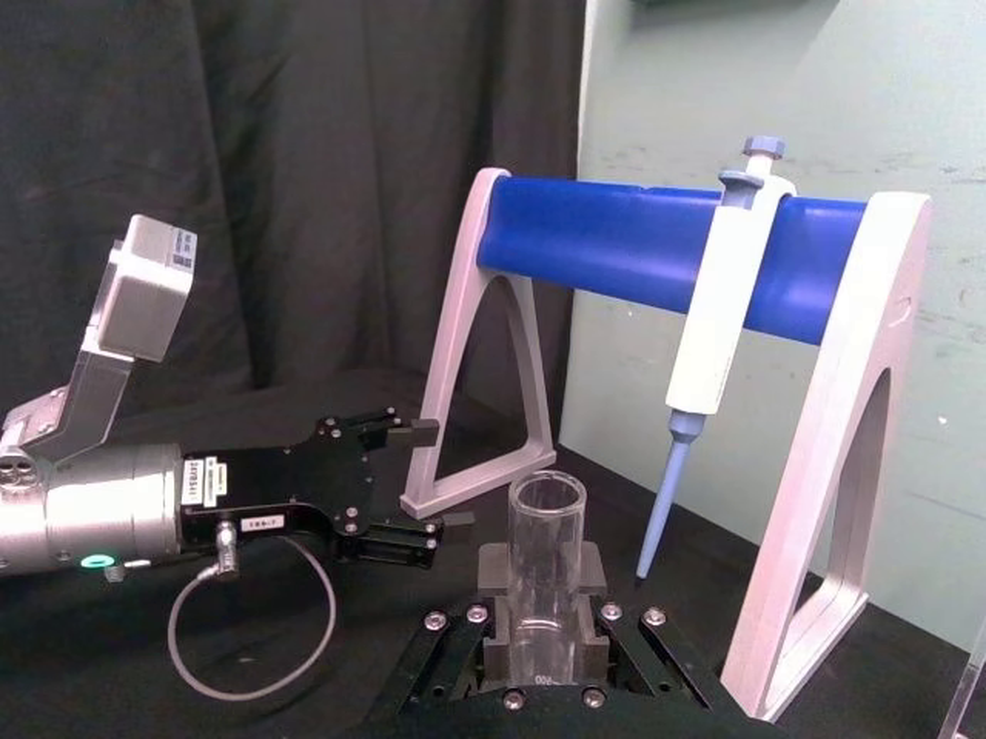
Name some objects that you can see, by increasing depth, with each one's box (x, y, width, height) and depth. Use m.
1. clear plastic object: [508, 471, 77, 214], 0.123 m
2. white and blue pipette: [636, 135, 159, 447], 0.292 m

